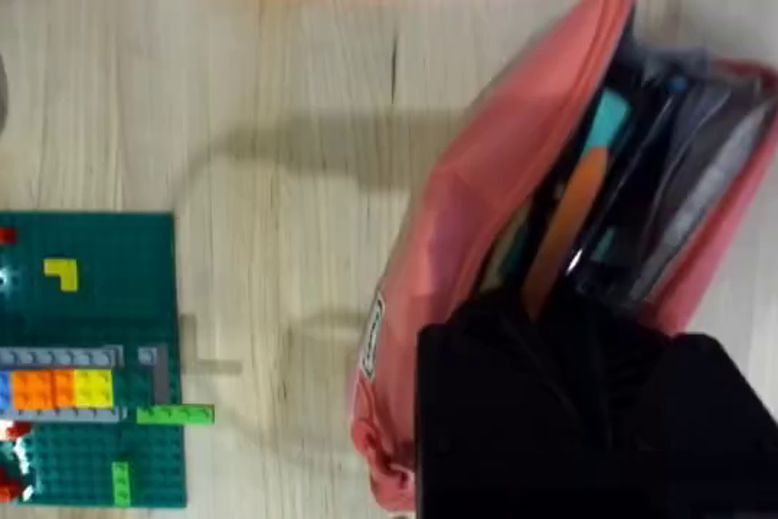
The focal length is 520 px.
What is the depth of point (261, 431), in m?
0.278
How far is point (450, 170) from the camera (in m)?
0.208
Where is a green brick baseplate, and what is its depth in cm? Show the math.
Position in the image: (188, 413)
Endpoints: (136, 414), (213, 414)
Size in pixels = 213 − 136 = 77 px
True size ≈ 3.2 cm
Distance from the camera = focal length × true size / size in pixels = 520 × 3.2 / 77 = 21.6 cm
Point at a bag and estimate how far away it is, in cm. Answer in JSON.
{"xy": [502, 173], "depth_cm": 20.6}
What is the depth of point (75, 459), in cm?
27.9
